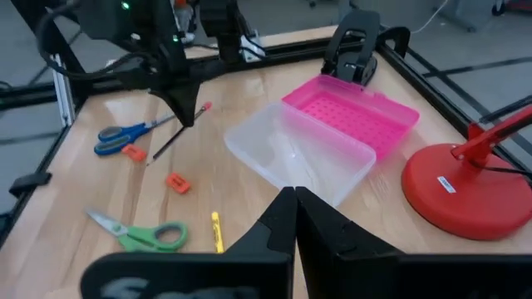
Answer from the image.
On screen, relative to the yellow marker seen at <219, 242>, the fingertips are higher.
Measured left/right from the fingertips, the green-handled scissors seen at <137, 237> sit 0.18 m to the left.
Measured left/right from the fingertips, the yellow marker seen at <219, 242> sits 0.07 m to the left.
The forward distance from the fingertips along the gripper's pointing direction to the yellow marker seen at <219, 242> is 0.19 m.
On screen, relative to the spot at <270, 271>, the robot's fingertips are higher.
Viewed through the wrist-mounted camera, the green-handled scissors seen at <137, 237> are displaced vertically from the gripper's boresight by 0.18 m down.
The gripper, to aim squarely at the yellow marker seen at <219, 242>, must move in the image down.
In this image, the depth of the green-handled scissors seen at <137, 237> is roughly 0.35 m.
